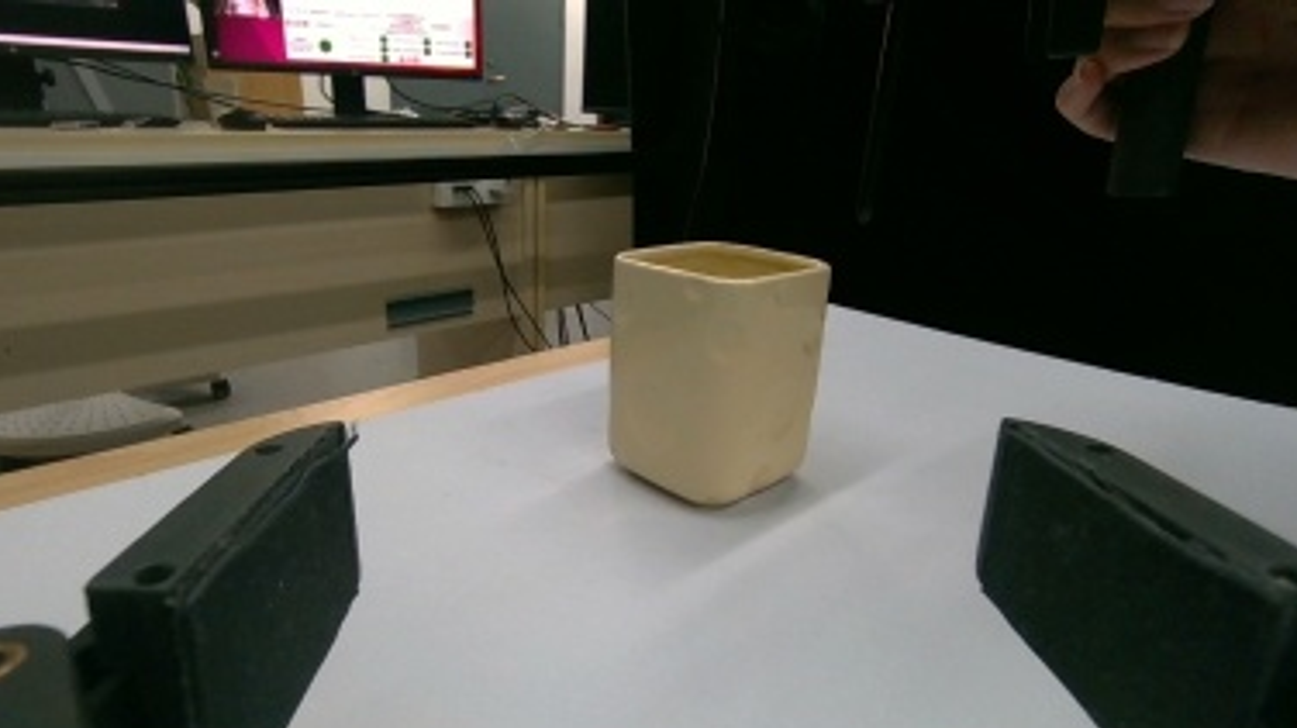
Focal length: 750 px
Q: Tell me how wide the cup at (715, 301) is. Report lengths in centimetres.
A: 9.6 centimetres
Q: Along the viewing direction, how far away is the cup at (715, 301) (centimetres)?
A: 30.9 centimetres
